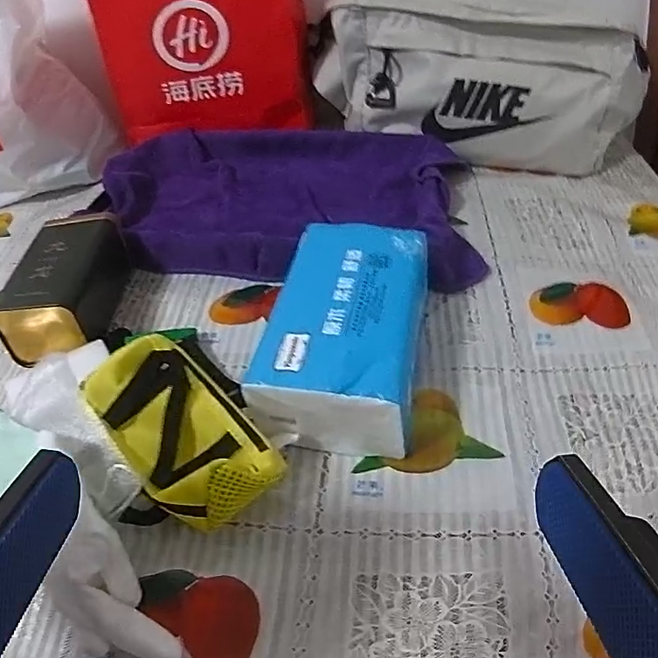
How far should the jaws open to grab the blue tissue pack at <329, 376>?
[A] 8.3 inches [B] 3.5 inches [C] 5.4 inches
B
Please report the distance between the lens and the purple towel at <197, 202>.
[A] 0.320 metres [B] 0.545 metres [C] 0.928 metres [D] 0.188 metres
B
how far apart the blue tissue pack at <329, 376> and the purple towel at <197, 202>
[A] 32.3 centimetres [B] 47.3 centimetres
A
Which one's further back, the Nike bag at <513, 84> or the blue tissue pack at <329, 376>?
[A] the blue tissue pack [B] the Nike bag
B
